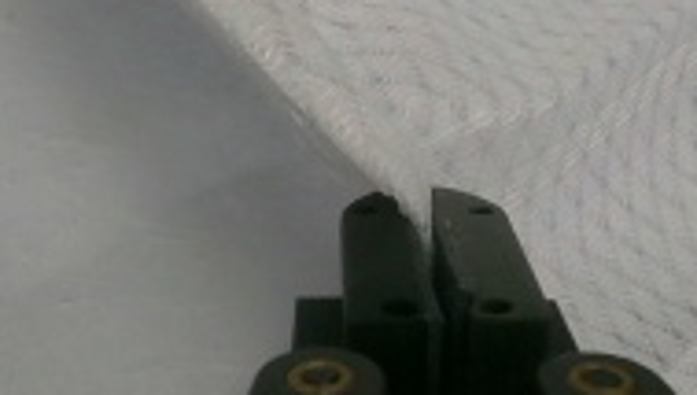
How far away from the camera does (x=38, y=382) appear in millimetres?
135

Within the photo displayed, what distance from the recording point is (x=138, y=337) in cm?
14.3

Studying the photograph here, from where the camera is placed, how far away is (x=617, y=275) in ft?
0.503

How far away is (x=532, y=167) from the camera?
156 mm

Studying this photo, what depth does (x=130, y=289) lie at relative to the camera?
0.481 feet

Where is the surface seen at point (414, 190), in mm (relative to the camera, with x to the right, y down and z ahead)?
(9, -1, 113)

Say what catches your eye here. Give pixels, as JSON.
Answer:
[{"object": "mesh bag", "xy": [610, 1]}]

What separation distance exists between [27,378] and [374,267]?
7.6 centimetres

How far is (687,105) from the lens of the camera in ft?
0.570

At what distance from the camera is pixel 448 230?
9.8 centimetres

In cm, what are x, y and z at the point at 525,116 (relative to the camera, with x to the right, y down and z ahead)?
(3.5, -1.6, 15.8)

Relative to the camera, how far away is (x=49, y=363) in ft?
0.450
